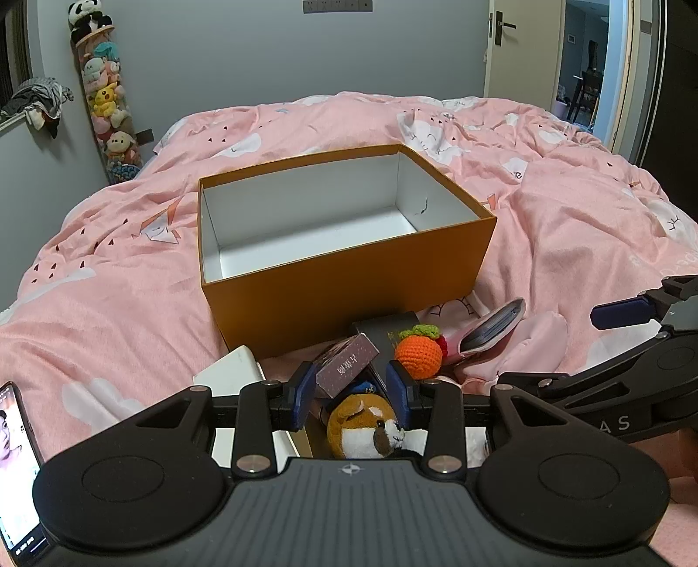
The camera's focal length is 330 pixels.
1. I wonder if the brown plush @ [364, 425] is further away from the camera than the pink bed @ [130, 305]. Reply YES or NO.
NO
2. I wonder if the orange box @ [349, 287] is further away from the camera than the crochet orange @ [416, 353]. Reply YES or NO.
YES
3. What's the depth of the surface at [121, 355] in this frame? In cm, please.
approx. 23.2 centimetres
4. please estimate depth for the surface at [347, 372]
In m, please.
approx. 0.254 metres
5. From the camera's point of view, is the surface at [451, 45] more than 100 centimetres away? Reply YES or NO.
YES
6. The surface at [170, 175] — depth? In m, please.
approx. 0.510 metres
